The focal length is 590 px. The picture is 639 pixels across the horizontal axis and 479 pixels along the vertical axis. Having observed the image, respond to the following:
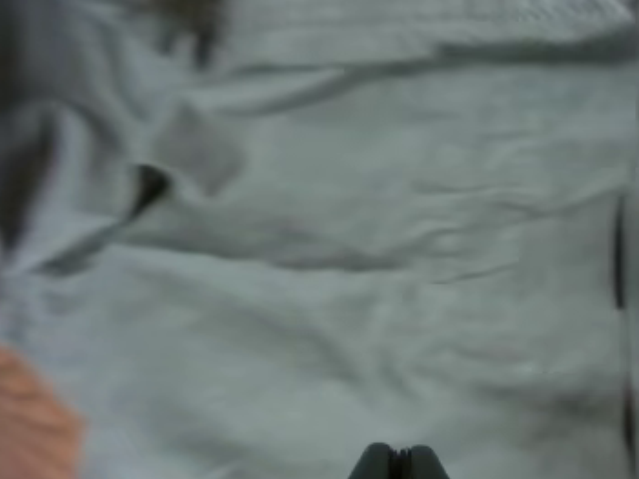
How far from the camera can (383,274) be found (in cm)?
20.0

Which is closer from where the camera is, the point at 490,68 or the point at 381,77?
the point at 490,68

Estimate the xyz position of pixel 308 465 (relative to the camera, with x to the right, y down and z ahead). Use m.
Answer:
(-0.003, 0.083, 0.216)

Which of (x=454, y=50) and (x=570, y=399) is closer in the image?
(x=570, y=399)

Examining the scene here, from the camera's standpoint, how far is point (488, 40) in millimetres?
175

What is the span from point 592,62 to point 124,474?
252mm

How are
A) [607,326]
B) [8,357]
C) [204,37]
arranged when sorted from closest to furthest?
1. [607,326]
2. [204,37]
3. [8,357]

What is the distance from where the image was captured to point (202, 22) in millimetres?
248

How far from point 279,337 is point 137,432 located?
0.298ft

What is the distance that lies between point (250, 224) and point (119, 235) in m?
0.076

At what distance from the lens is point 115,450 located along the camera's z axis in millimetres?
277

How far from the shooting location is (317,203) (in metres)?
0.220

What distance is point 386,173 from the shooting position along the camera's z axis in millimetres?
203

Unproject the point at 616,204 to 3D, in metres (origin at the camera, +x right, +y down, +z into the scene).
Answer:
(0.083, -0.010, 0.156)

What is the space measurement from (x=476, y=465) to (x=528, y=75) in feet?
0.397

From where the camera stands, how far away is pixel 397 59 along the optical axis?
19.5cm

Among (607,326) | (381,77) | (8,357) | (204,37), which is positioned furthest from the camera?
(8,357)

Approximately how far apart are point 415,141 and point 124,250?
150 mm

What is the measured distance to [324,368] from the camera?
0.702 feet

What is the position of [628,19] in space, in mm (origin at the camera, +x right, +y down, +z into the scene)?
(84, -60, 153)

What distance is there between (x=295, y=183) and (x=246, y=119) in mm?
36

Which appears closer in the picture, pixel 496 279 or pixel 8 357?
pixel 496 279

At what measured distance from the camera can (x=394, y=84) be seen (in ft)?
0.666
